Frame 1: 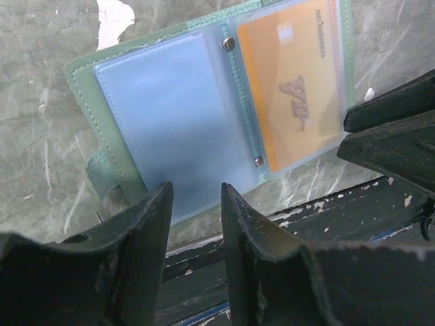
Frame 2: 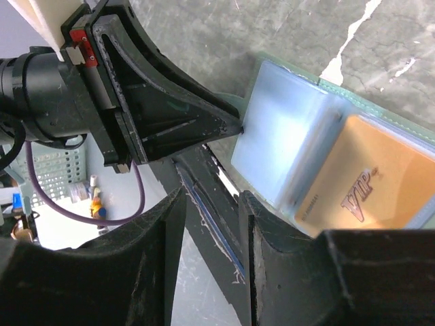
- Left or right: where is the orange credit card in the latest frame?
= right
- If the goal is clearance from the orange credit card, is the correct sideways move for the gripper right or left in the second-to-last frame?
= left
